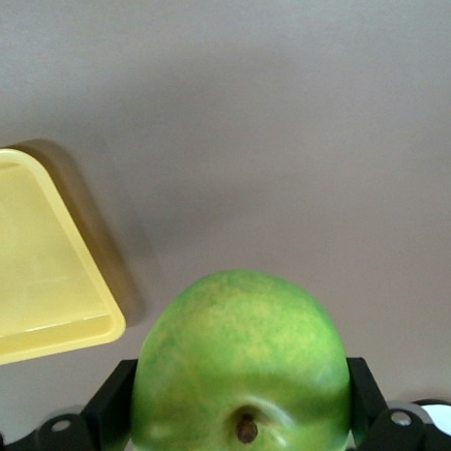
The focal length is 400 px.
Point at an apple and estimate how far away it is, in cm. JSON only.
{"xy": [242, 383], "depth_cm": 12.3}
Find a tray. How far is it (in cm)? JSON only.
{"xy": [24, 293], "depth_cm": 50.1}
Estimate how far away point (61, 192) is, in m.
0.444
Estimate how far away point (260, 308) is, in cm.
13.4
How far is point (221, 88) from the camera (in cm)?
39.6
